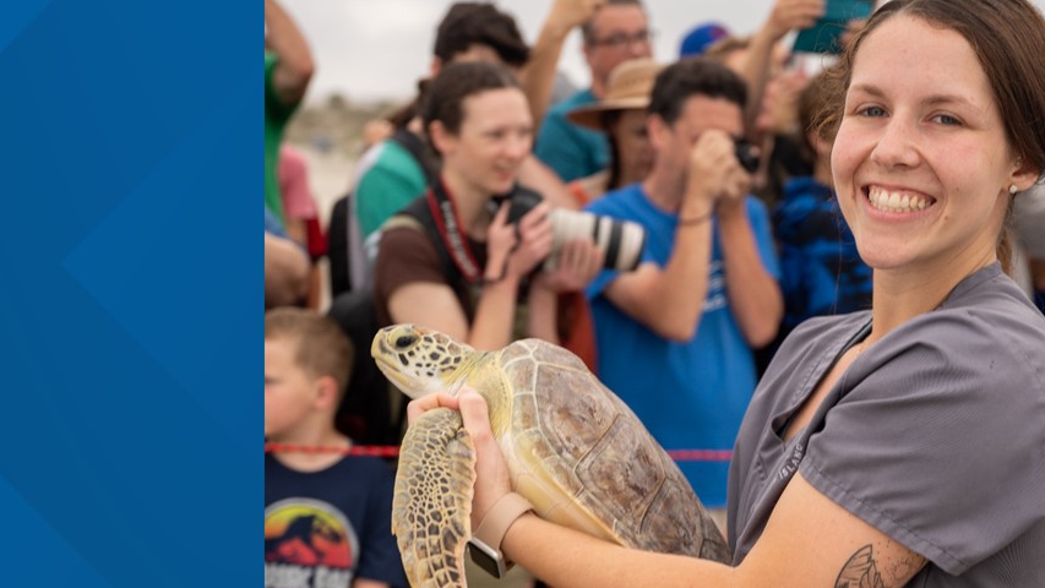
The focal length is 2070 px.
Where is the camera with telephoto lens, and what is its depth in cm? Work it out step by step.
Pixel: (582, 227)
Edges: (494, 199), (642, 251)
Span in pixels = sqrt((642 - 494)^2 + (251 - 199)^2) = 157 px
Real span: about 26.8 cm
Distance from the camera = focal length * real span / span in pixels = 2070 * 26.8 / 157 = 353.4 cm
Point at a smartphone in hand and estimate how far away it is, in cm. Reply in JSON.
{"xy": [836, 17], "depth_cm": 409.5}
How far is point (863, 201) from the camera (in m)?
2.347
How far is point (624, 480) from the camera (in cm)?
246.6
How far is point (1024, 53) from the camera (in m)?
2.311
